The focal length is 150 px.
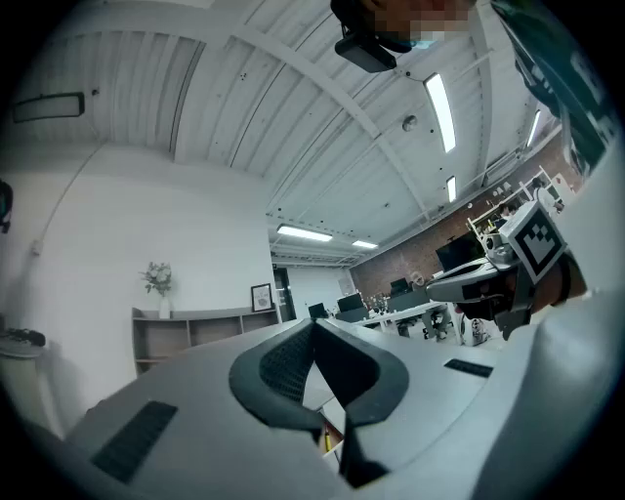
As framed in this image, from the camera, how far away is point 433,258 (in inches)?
195.27

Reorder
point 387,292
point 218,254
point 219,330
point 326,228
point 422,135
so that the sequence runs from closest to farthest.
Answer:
point 219,330 < point 218,254 < point 422,135 < point 326,228 < point 387,292

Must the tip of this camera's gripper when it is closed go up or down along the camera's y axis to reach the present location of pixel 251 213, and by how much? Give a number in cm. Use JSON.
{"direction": "up", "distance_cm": 48.5}

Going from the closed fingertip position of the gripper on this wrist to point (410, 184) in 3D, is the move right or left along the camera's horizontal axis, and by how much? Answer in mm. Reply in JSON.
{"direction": "right", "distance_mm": 2254}

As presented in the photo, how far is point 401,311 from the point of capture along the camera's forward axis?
8.364 ft

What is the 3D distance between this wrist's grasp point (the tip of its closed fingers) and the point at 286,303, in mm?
5574

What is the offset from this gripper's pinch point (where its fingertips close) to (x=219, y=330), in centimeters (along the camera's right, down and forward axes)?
(-71.2, 57.7, 83.1)

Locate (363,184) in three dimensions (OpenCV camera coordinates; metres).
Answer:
(1.100, -1.350, 2.803)

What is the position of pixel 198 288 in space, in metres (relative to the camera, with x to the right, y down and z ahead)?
(-0.898, 0.318, 0.993)

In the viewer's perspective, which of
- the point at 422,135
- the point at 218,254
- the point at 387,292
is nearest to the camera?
the point at 218,254

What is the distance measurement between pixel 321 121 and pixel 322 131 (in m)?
0.14

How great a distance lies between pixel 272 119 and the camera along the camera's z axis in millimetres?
1376

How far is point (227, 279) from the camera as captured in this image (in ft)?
3.87

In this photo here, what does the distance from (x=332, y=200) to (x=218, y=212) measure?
232.4 centimetres

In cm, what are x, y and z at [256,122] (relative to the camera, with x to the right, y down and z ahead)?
(-63.8, -149.1, 135.3)

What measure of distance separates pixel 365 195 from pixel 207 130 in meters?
3.15

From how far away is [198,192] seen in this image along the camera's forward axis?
1334mm

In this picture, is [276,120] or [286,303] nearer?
[276,120]

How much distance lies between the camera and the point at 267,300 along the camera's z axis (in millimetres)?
1198

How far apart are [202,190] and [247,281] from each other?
1154mm

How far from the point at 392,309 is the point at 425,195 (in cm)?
348.2

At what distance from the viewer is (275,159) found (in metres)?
1.90

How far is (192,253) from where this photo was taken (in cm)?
107.6

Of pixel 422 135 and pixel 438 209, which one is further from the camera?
pixel 438 209

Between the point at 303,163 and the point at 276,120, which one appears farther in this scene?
the point at 303,163

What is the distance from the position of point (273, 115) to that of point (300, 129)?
0.38 m

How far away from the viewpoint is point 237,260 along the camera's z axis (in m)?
1.32
